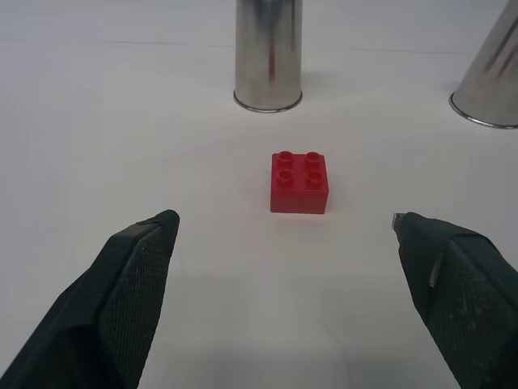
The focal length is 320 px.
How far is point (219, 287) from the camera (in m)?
0.14
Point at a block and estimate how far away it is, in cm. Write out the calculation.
Pixel: (299, 174)
Edges: (298, 212), (300, 154)
Span in the image = √((300 − 298)² + (212 − 154)²) = 58 px
True span ≈ 3.3 cm
Distance = focal length × true span ÷ span in the image = 320 × 3.3 ÷ 58 = 18.2 cm
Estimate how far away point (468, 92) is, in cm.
24.1
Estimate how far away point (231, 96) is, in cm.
26.2
